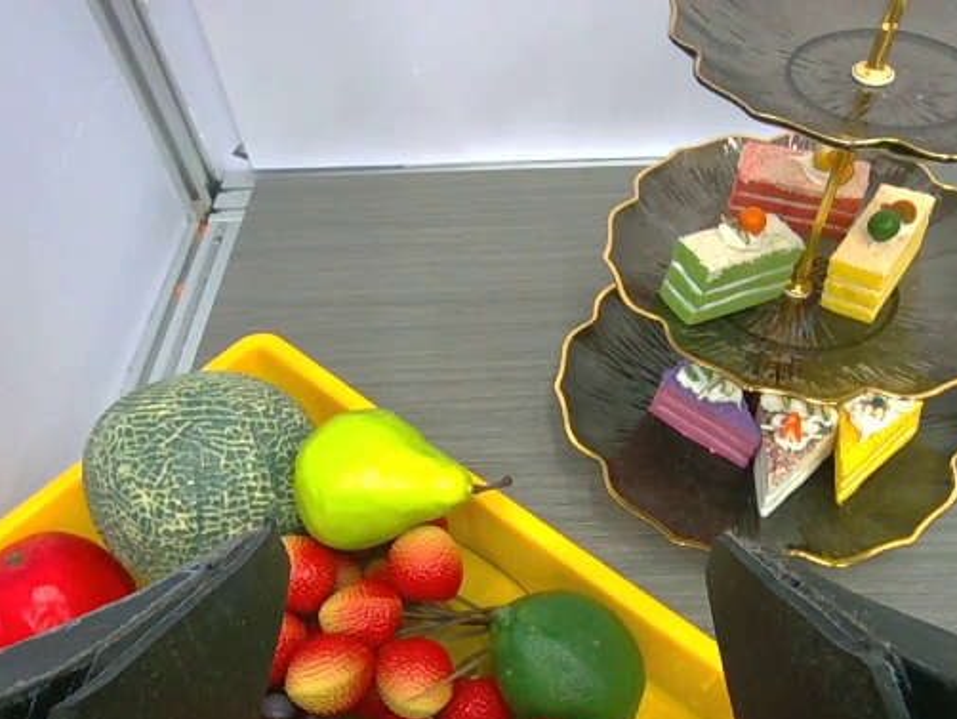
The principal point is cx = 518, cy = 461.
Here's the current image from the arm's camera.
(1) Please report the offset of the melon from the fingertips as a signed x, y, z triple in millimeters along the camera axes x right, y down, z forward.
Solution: [-149, -22, 200]
